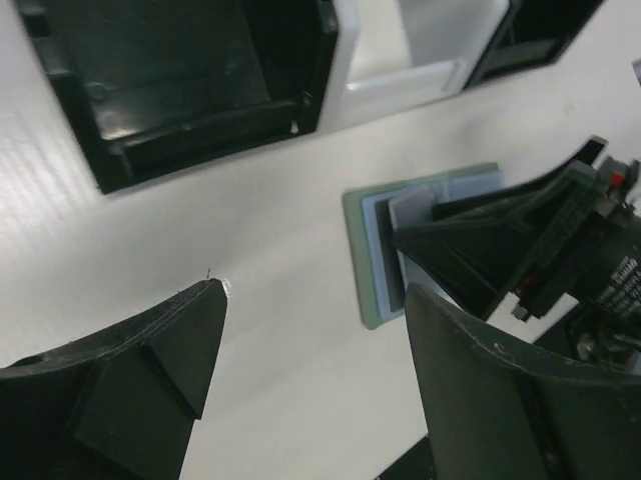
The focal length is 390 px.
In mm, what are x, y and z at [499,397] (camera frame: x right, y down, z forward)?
(29, 26, 65)

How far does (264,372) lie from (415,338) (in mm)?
159

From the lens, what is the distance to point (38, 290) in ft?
0.644

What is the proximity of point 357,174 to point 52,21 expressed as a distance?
0.624 feet

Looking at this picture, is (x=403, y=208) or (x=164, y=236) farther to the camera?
(x=403, y=208)

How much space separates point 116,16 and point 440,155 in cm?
23.5

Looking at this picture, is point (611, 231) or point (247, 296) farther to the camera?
point (247, 296)

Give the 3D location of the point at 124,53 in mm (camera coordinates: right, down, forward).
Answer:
(-105, -100, 204)

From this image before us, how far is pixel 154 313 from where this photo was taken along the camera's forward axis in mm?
104

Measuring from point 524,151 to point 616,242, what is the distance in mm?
189

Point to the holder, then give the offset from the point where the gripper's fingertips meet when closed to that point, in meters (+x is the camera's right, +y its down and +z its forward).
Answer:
(373,262), offset (0.040, -0.003, 0.137)

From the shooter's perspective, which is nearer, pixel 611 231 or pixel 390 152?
pixel 611 231

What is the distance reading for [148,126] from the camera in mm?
213

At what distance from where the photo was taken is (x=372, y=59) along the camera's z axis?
276 mm

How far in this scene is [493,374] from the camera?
68 millimetres

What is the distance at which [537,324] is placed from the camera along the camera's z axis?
0.400 meters

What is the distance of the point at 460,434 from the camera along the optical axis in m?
0.085

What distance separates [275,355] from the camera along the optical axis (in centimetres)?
26.3
